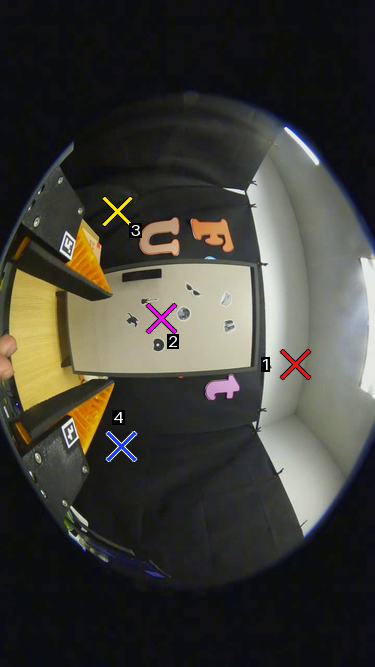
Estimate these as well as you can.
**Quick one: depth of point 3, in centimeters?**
87.8 cm

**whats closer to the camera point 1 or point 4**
point 4

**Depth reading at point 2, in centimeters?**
43.4 cm

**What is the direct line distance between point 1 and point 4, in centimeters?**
204.2 cm

